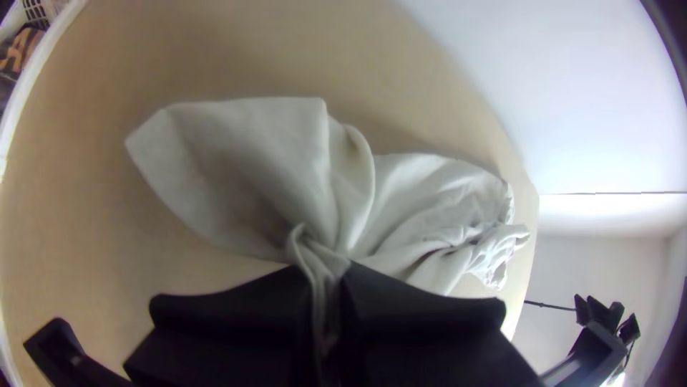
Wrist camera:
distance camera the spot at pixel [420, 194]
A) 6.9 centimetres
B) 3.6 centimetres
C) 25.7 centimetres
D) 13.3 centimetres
C
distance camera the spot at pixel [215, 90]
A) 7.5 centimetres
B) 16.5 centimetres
B
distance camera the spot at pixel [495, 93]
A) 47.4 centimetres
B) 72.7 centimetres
A
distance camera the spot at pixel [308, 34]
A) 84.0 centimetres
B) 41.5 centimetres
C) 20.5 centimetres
C
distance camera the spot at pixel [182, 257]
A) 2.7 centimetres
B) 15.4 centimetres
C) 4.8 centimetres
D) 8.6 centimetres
B
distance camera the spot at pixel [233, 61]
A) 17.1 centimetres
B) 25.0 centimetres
A
